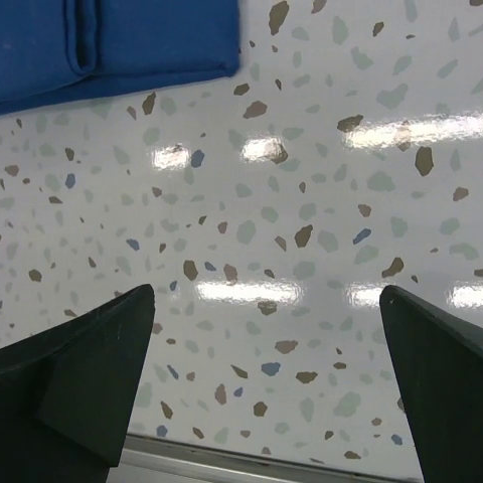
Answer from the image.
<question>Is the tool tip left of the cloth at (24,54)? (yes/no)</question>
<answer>No</answer>
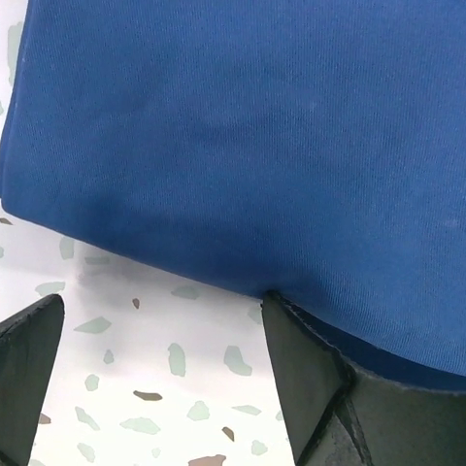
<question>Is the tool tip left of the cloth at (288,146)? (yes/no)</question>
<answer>Yes</answer>
